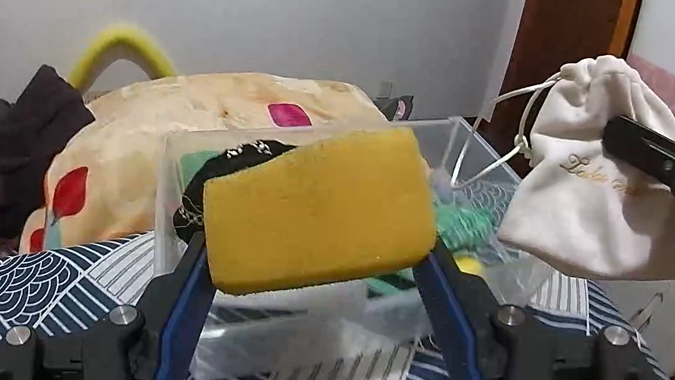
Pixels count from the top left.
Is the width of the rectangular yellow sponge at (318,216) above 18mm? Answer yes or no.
Yes
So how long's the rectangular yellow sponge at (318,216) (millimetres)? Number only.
67
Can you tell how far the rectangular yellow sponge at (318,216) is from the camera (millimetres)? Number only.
105
